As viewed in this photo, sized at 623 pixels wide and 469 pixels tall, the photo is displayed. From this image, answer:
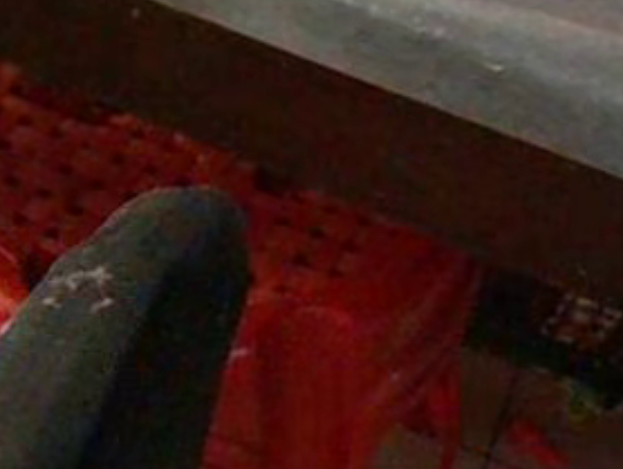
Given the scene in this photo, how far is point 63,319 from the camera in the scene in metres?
0.073

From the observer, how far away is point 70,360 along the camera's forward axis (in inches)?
2.70

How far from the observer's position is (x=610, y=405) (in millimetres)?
904

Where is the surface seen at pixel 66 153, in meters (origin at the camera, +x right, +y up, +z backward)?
(-0.121, 0.041, -0.473)

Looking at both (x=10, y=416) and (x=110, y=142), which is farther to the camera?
(x=110, y=142)

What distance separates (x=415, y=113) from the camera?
0.503ft

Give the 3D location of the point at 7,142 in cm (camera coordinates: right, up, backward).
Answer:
(-15.1, 4.7, -47.9)

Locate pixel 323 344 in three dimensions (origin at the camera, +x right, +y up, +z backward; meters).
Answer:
(0.006, -0.051, -0.432)

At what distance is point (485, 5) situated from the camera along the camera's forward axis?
0.479 ft

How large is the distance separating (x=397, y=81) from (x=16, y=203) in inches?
13.36

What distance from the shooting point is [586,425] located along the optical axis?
2.887 ft

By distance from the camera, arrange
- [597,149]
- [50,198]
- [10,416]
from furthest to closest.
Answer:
1. [50,198]
2. [597,149]
3. [10,416]

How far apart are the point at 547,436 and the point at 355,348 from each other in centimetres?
50.3

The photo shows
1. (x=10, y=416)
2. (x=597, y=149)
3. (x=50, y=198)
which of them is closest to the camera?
(x=10, y=416)

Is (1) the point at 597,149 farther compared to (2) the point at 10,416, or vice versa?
(1) the point at 597,149

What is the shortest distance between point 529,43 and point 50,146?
0.374 m

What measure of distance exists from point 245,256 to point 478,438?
0.801 m

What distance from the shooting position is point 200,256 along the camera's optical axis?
89 millimetres

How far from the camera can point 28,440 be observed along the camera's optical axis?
64mm

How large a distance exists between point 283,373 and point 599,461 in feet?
1.741

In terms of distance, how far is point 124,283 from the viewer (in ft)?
0.253

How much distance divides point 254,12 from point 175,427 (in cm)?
8.8

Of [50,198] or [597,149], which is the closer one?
[597,149]
